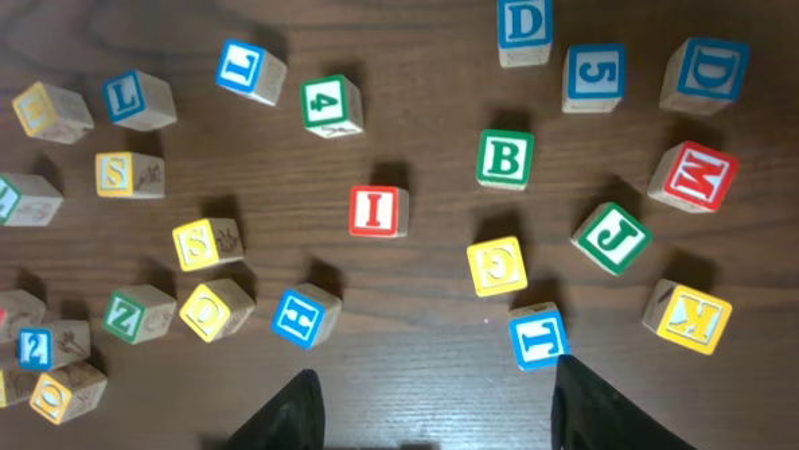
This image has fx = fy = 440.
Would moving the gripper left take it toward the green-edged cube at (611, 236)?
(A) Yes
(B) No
B
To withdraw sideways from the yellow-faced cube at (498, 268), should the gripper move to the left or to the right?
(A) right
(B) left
B
